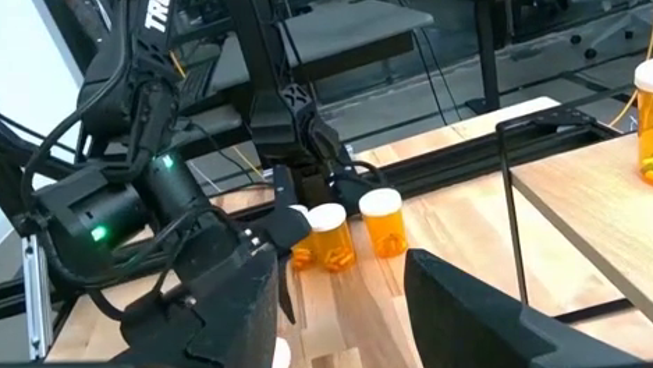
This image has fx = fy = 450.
Prompt: How far does the camera sit from the spot at (x=442, y=48) (m)?
Response: 3.493

Prompt: How far is the spot at (x=582, y=241) from me, looking through this camera (m)?
Response: 0.246

Prompt: How long would a straight line from the spot at (x=582, y=241) to the spot at (x=350, y=25) be (m)?
Response: 0.901

